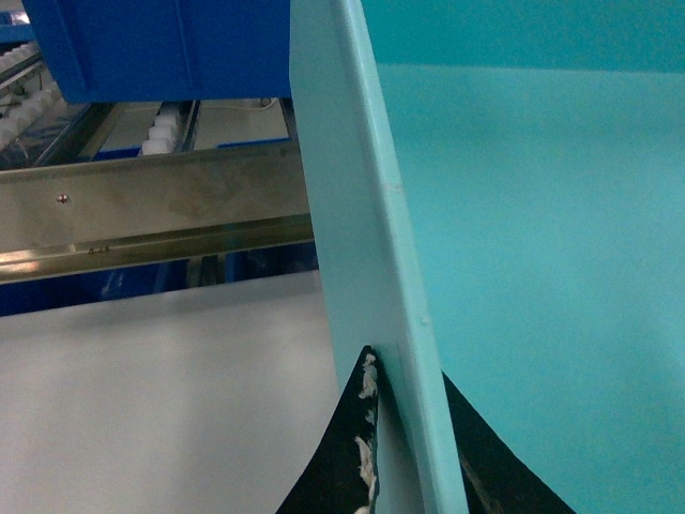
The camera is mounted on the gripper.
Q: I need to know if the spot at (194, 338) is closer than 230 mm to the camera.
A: no
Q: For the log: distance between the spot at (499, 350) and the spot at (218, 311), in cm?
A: ~35.9 cm
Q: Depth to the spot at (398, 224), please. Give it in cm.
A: ~6.3 cm
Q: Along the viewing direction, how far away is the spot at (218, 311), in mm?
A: ~468 mm
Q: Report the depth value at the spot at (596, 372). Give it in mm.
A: ~177 mm
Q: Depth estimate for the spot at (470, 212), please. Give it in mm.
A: ~184 mm
